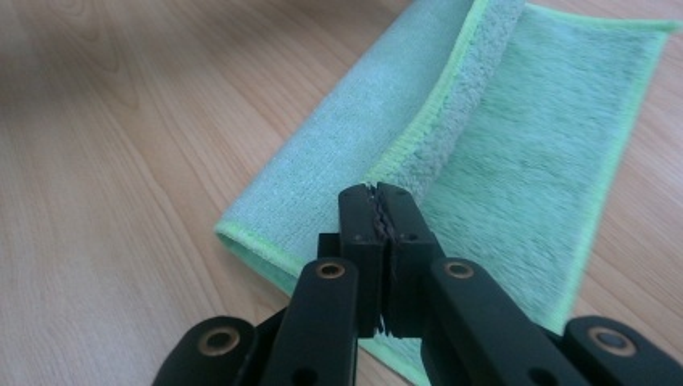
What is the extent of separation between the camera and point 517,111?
198 millimetres

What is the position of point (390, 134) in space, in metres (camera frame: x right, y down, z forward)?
(0.027, -0.031, 0.189)

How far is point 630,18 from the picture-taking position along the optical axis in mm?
236

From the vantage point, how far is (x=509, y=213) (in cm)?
16.8

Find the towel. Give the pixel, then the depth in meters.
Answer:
[517, 153], 0.184 meters

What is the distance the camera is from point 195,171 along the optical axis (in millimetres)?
185

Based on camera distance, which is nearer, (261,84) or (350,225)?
(350,225)

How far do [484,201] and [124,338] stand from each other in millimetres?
172

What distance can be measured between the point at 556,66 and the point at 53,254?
0.293 metres

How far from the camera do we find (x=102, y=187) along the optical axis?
18.2cm

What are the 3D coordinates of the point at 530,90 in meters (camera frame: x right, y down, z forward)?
(0.112, -0.060, 0.205)

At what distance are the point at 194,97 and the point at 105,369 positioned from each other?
0.484 feet

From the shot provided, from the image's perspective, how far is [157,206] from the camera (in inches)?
6.90

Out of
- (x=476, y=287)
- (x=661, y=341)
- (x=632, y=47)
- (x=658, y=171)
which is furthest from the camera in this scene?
(x=632, y=47)

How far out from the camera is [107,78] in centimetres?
22.3

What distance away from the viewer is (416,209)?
3.59 inches

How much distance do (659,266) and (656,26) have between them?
0.170 metres

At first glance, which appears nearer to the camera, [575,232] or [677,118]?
[575,232]
